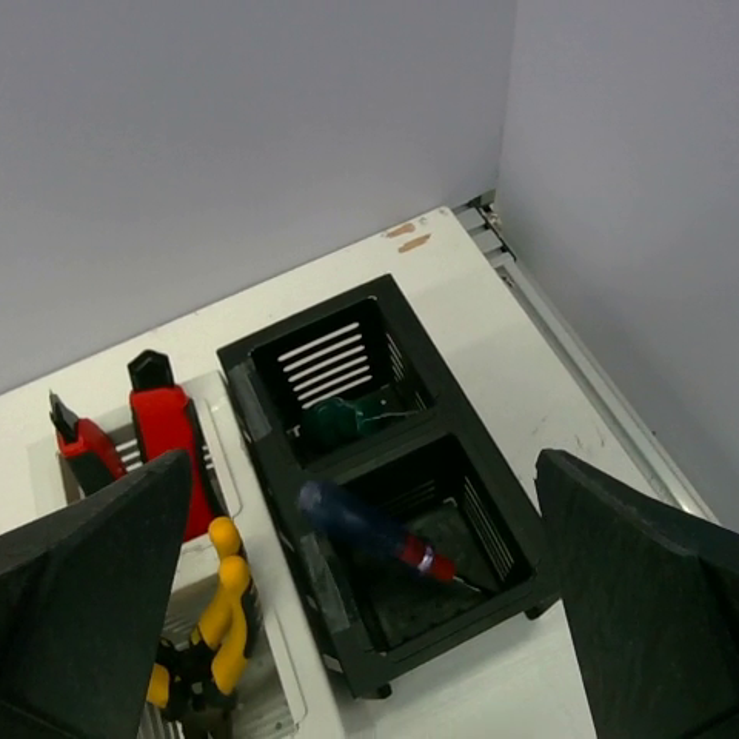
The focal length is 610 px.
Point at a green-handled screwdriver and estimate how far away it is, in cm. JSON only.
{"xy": [331, 419], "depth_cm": 37.3}
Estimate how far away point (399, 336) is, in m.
0.32
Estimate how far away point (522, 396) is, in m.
0.44
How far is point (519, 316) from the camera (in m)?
0.47
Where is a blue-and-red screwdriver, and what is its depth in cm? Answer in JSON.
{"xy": [370, 531], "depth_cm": 27.5}
